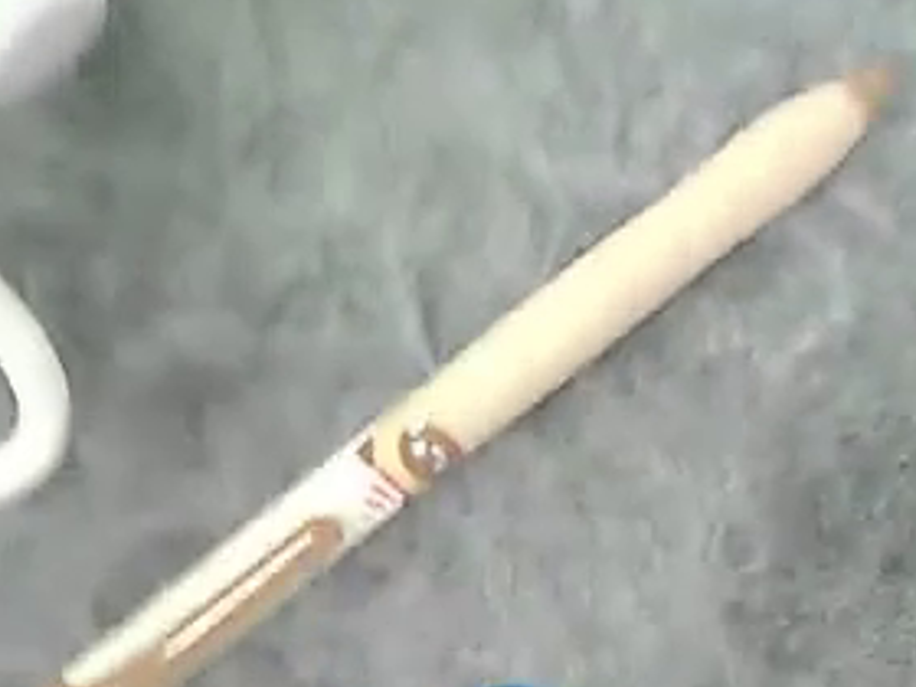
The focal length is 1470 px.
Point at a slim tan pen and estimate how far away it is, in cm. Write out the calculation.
Position in the image: (786, 152)
Edge pixels: (421, 391), (469, 453)
Size in pixels = sqrt((469 - 421)**2 + (453 - 391)**2) = 78 px
Actual size ~ 1.1 cm
Depth = focal length * actual size / size in pixels = 1470 * 1.1 / 78 = 20.7 cm
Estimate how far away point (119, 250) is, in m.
0.203
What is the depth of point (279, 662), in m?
0.207
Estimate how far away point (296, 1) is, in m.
0.202
